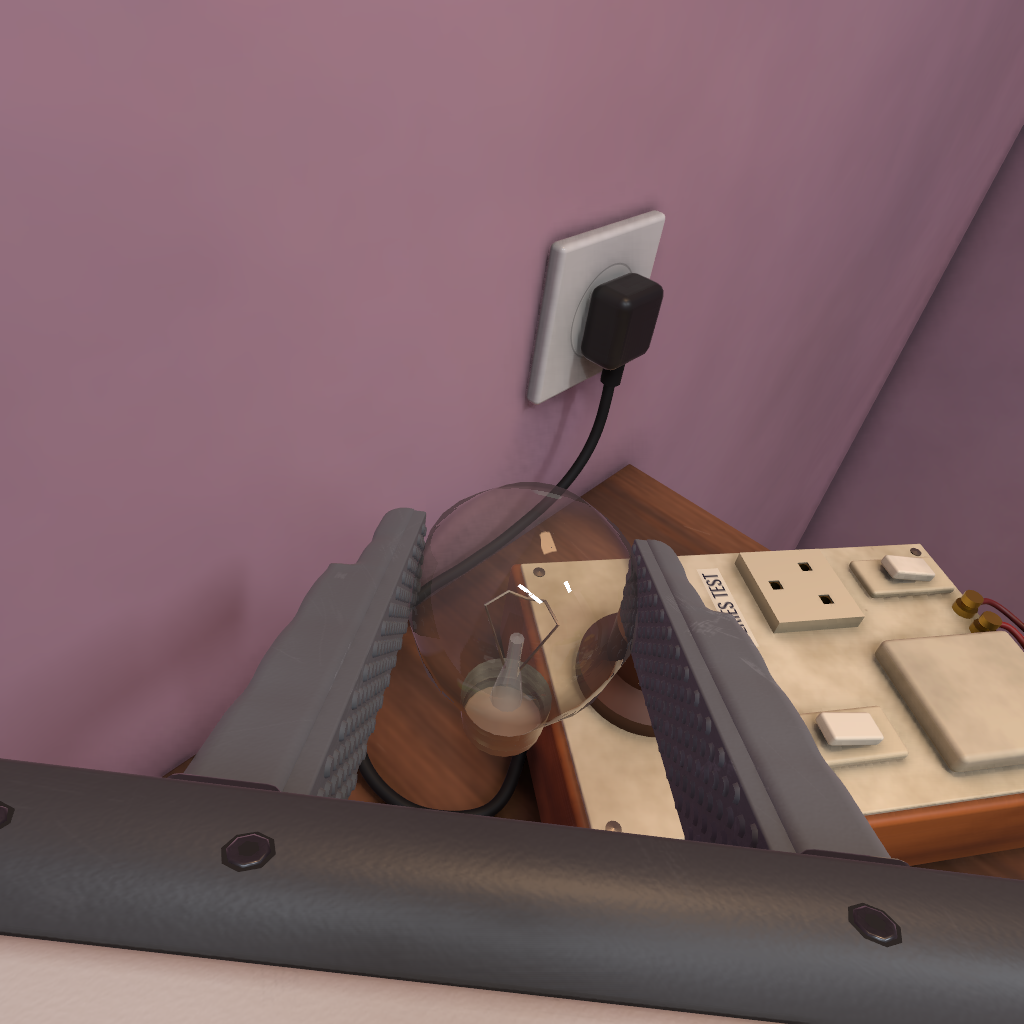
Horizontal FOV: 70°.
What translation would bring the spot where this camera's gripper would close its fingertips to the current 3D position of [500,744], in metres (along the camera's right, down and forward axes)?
(-0.007, 0.052, 0.003)

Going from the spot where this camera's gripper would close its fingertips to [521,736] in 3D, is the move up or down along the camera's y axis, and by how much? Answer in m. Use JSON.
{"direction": "down", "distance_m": 0.049}

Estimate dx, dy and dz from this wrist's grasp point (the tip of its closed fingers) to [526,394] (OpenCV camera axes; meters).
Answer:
(0.004, -0.076, 0.171)

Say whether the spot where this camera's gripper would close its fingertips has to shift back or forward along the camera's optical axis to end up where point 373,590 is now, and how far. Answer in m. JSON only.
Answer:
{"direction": "back", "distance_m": 0.060}

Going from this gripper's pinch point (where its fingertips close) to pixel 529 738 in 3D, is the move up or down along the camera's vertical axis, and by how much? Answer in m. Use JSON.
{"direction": "down", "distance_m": 0.051}

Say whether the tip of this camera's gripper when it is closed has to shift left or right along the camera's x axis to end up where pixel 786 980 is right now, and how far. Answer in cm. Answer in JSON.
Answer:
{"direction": "right", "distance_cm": 1.9}

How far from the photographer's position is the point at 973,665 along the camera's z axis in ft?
1.092

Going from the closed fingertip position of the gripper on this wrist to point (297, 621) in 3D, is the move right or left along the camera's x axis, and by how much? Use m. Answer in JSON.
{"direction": "left", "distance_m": 0.042}

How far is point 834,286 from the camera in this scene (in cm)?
68.3

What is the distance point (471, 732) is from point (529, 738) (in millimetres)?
17

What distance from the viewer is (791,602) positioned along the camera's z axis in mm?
354

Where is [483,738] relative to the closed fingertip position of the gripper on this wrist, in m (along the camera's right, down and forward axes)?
(-0.012, 0.051, 0.003)

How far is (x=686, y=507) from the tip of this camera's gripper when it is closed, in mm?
318

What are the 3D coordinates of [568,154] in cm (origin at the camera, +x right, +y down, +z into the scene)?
(2.3, -14.8, 30.3)

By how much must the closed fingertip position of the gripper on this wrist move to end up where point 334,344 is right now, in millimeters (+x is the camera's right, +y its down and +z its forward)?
(-68, -75, 56)

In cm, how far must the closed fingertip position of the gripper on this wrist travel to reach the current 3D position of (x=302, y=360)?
11.3

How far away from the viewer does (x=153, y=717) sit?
0.977 feet

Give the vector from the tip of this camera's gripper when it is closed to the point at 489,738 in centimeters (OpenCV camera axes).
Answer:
(-1.0, 5.0, 0.2)
